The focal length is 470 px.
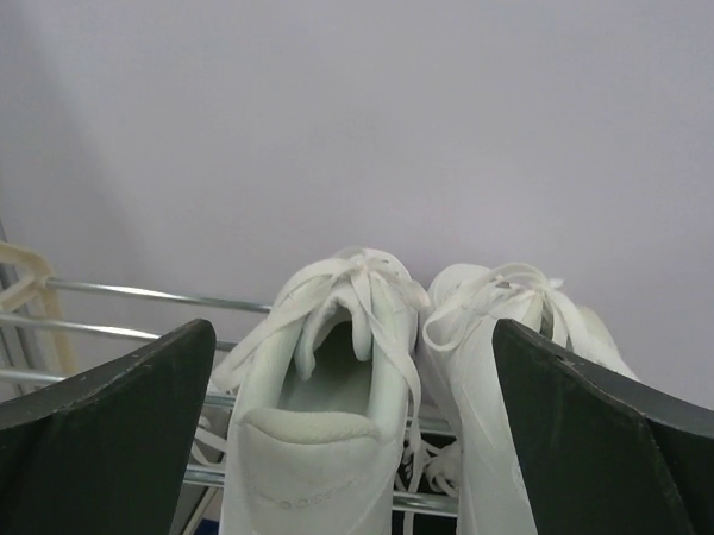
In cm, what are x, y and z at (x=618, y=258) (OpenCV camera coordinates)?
(21.3, -0.7, 37.3)

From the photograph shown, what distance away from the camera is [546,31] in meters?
0.325

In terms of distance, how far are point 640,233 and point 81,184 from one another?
0.539m

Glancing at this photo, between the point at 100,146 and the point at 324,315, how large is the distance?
38.0cm

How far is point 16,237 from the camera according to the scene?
0.562 meters

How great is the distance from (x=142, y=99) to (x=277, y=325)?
33.2 cm

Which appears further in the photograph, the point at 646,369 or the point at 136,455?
the point at 646,369

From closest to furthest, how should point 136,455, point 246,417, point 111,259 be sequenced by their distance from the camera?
point 136,455 → point 246,417 → point 111,259

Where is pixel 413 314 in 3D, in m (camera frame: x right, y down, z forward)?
(0.030, 0.025, 0.250)

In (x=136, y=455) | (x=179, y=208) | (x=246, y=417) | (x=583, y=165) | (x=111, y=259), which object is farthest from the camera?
(x=111, y=259)

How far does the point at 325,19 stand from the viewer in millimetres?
361

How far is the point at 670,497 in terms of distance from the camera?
0.212 ft

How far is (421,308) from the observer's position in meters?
0.268

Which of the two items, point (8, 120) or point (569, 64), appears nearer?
point (569, 64)

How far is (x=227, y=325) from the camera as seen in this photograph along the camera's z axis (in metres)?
0.510

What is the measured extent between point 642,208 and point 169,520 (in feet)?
1.226

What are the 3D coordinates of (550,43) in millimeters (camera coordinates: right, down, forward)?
(138, -160, 327)

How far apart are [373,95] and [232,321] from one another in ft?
0.912

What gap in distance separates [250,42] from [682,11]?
1.033 feet

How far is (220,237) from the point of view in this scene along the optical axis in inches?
18.63

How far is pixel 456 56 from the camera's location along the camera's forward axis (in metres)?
0.347

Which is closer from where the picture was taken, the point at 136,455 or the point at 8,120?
the point at 136,455

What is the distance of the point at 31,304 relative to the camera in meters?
0.412
